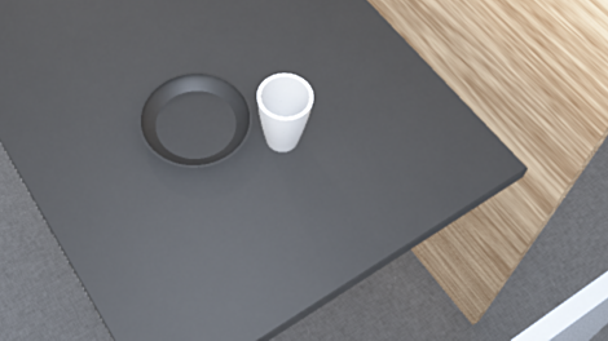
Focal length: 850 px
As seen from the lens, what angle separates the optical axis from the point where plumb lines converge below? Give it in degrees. 29 deg
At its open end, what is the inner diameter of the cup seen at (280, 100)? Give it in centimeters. 7 centimeters
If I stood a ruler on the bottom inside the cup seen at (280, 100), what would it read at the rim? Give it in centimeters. 10 centimeters
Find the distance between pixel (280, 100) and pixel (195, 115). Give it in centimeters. 13 centimeters
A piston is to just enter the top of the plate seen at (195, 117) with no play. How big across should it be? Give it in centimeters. 16 centimeters
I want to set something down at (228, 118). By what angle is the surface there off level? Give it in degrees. 1 deg
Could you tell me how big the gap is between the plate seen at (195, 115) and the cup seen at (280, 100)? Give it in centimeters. 2 centimeters
